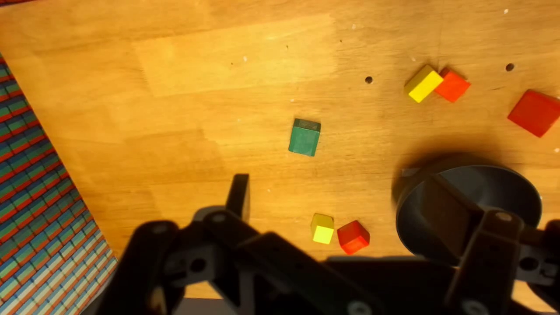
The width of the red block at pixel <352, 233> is 4.7 cm.
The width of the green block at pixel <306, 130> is 3.6 cm.
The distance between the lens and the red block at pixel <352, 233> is 51.2 cm.
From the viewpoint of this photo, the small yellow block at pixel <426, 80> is 37.0 cm away.
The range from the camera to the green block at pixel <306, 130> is 42.6 cm.
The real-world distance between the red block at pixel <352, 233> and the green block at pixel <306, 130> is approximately 19.6 cm.
